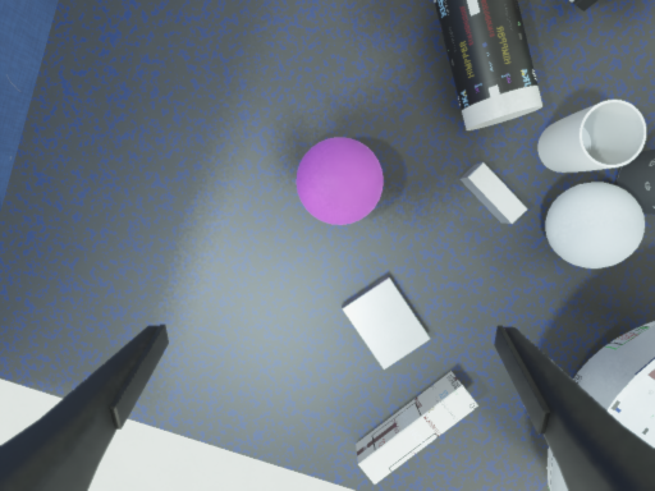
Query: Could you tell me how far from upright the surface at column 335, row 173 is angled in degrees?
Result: roughly 80 degrees
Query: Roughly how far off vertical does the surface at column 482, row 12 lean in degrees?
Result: roughly 75 degrees
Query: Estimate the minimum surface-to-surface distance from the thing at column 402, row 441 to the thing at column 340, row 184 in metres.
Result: roughly 0.156 metres
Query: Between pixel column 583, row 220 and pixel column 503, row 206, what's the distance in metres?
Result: roughly 0.058 metres
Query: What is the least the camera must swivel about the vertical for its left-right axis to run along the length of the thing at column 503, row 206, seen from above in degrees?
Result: roughly 46 degrees
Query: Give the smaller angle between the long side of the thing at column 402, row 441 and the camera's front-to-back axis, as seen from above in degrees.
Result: roughly 52 degrees
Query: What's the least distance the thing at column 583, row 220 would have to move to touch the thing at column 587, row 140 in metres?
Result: roughly 0.009 metres
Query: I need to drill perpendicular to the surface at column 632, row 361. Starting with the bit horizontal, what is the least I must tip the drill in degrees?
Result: roughly 4 degrees
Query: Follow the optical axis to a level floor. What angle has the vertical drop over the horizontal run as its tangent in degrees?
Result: roughly 85 degrees
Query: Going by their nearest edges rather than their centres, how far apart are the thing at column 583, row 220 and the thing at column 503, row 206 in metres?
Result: roughly 0.016 metres
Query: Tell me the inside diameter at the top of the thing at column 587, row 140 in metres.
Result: roughly 0.043 metres
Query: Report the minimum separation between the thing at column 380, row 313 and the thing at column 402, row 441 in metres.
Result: roughly 0.039 metres
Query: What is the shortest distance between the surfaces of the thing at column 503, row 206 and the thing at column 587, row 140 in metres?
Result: roughly 0.041 metres
